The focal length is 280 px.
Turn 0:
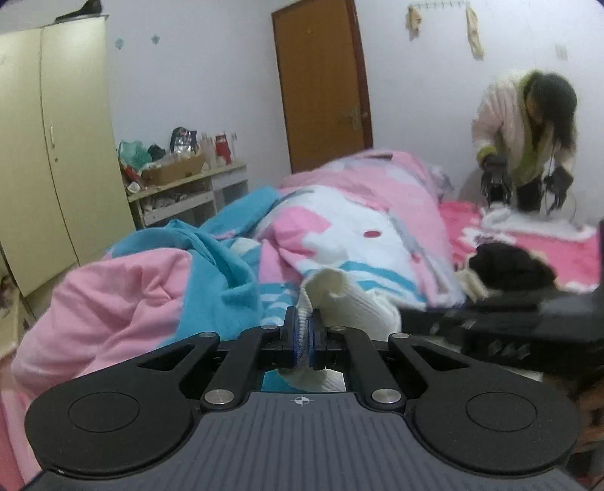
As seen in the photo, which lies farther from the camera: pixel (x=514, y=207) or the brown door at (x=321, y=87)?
the brown door at (x=321, y=87)
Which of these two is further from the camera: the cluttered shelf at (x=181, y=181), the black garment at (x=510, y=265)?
the cluttered shelf
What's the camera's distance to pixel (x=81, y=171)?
84.8 centimetres
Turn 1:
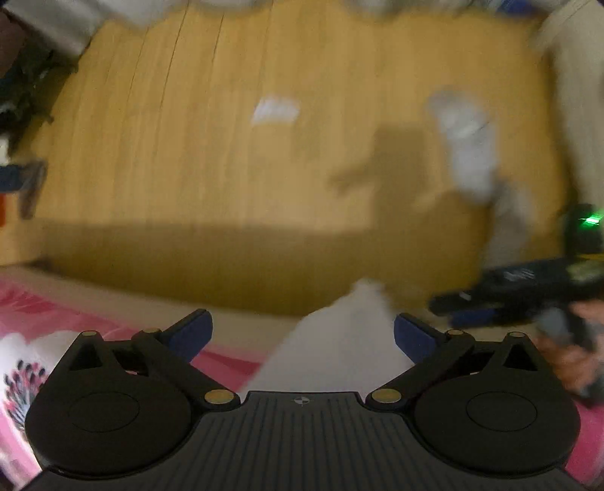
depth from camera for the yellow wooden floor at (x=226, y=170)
56.0 centimetres
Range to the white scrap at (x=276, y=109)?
53.1 centimetres
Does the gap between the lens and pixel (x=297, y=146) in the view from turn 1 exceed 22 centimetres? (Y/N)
Y
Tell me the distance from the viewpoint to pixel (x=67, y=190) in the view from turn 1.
62.8 centimetres
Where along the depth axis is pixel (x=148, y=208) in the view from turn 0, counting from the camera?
117.6 centimetres
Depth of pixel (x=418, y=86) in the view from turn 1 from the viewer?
47.4 centimetres
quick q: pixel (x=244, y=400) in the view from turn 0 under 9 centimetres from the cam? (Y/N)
Y
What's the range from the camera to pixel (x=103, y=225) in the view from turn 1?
61.5 centimetres
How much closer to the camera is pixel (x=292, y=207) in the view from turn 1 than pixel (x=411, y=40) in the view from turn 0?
79.1 centimetres
